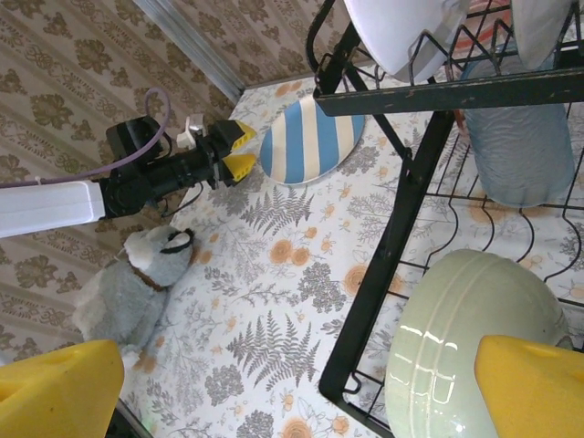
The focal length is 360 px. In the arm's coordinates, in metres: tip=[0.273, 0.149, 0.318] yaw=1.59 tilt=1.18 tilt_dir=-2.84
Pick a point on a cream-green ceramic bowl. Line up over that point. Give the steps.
Cream-green ceramic bowl: at (475, 294)
Going straight down, the gripper lands at: (453, 422)
Error right in the picture ≈ 0.033 m
Error up in the picture ≈ 0.063 m
Picture right, in the arm's axes = (cos(yaw), sin(yaw)) = (cos(1.59), sin(1.59)) = (-0.019, 1.000)
Picture up, in the arm's axes = (-sin(yaw), cos(yaw)) = (-1.000, -0.019)
Move = error right · picture right + error up · picture up = 0.033 · (-0.019, 1.000) + 0.063 · (-1.000, -0.019) = (-0.064, 0.032) m
New position = tip + move = (0.273, 0.149) + (-0.064, 0.032) = (0.209, 0.181) m
Length of the move = √((-0.064)² + 0.032²) = 0.072 m
Lined up already (within 0.02 m)? 0.072 ≥ 0.02, so no
